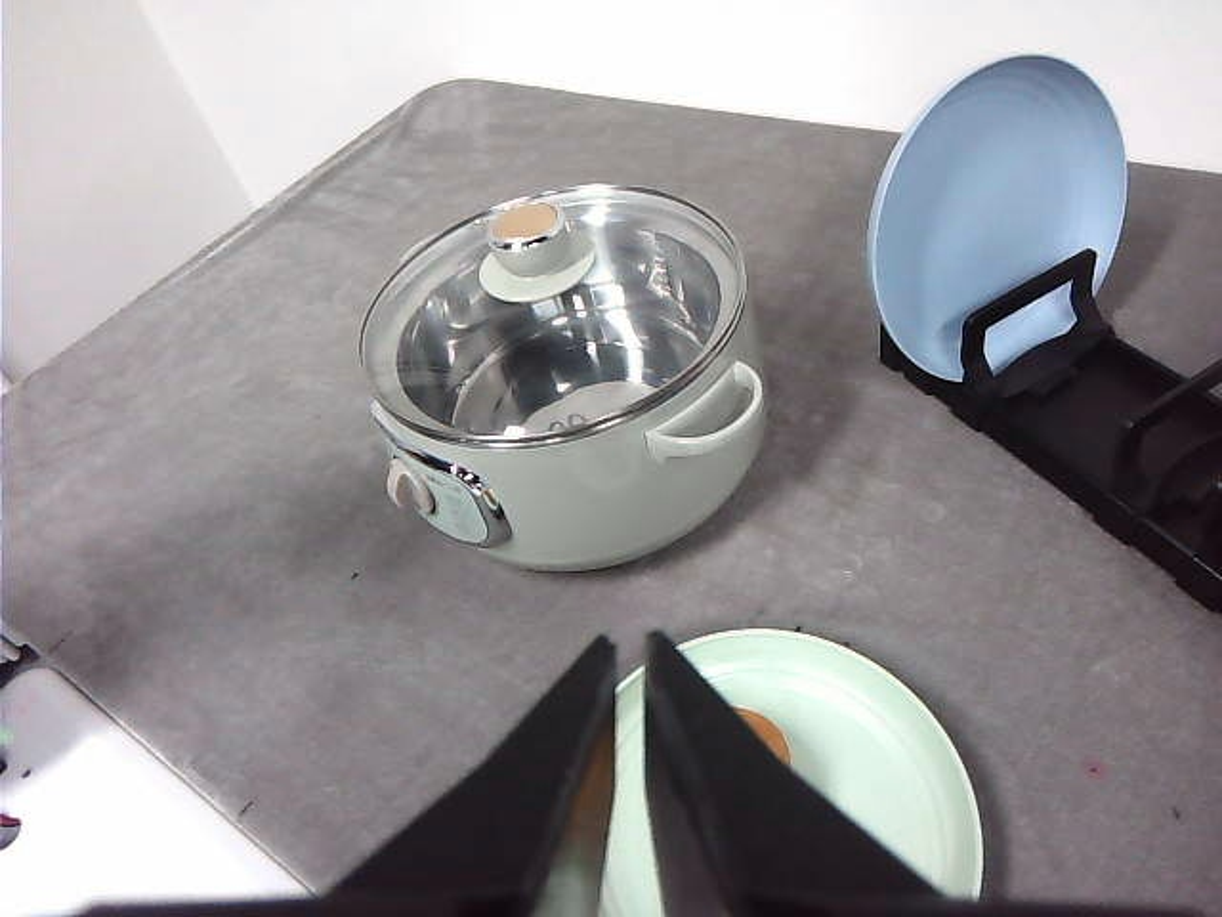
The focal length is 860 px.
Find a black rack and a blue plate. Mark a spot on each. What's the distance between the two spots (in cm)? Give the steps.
Black rack: pixel (1079, 377), depth ~ 57.4 cm
Blue plate: pixel (1003, 182), depth ~ 55.5 cm
Difference in the image plane ~ 13.6 cm
Depth difference = 57.4 - 55.5 = 1.9 cm
Distance = sqrt(difference in the image plane**2 + depth difference**2) = sqrt(13.6**2 + 1.9**2) = 13.7 cm
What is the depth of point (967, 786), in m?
0.404
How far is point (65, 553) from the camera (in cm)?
65.5
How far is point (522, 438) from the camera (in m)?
0.453
